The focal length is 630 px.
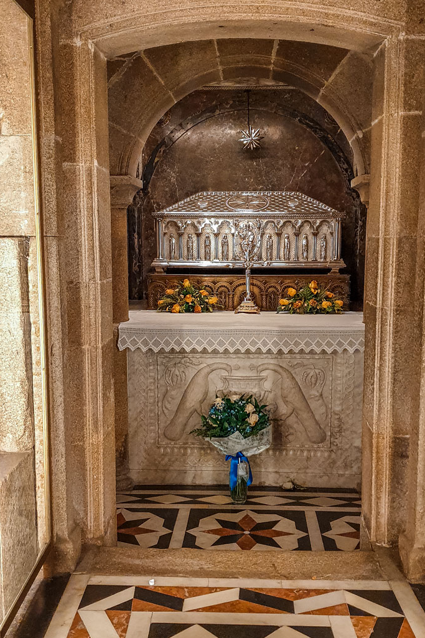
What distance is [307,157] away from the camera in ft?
27.0

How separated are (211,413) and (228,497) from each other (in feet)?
2.40

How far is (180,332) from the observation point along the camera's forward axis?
197 inches

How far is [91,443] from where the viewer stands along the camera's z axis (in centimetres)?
317

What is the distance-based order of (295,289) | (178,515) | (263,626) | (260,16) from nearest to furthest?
(263,626)
(260,16)
(178,515)
(295,289)

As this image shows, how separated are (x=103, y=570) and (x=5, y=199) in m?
1.74

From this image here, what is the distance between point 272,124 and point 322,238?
1.68 m

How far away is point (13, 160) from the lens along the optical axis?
8.95 feet

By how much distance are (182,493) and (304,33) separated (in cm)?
354

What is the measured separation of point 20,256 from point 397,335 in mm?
1762

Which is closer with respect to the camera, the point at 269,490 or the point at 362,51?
the point at 362,51

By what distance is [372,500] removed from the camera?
3.09 meters

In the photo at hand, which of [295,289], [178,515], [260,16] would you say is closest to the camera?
[260,16]

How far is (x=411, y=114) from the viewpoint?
9.51ft

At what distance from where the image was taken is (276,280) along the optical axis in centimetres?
787

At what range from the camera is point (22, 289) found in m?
2.73

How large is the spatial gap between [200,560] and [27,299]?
150 cm

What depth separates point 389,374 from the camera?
300 cm

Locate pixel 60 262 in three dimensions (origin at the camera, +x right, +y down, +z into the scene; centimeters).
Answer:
(-70, -26, 294)

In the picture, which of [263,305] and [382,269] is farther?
[263,305]

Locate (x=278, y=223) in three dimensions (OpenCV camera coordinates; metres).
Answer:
(0.83, -1.19, 7.88)

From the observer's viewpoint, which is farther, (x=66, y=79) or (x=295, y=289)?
(x=295, y=289)

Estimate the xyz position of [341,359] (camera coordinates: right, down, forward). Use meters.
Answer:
(1.08, 0.34, 5.17)
